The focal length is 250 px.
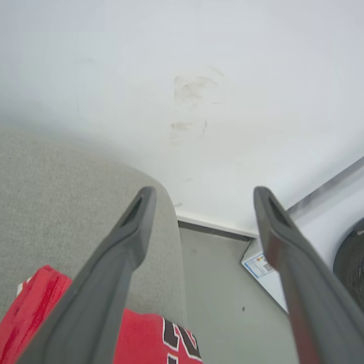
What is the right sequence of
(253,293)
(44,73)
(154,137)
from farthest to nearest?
(253,293)
(154,137)
(44,73)

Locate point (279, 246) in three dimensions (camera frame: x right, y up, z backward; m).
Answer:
(0.032, -0.021, -0.080)

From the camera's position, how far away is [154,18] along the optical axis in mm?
381

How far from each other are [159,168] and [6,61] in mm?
349

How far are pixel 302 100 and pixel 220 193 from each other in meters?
0.318

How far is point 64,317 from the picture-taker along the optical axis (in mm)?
59

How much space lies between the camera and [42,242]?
0.849ft

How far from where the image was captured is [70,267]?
26.0 cm

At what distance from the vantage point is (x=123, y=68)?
17.20 inches

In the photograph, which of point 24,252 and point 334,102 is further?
point 334,102

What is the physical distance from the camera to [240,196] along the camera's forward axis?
2.341ft

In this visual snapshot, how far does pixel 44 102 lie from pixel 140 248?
491mm

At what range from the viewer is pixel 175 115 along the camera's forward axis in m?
0.509

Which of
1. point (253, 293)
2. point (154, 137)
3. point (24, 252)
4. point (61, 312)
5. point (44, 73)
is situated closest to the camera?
point (61, 312)

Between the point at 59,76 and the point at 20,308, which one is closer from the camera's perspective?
the point at 20,308

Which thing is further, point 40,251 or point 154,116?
point 154,116

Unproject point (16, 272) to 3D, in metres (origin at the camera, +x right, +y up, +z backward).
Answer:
(-0.149, -0.082, -0.231)

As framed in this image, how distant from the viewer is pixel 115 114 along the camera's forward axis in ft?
1.645

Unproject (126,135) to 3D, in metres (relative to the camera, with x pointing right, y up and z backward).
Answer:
(-0.119, 0.100, -0.541)

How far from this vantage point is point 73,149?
0.363 m

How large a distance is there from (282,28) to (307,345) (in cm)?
46.5

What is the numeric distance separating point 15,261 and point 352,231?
2.146 ft
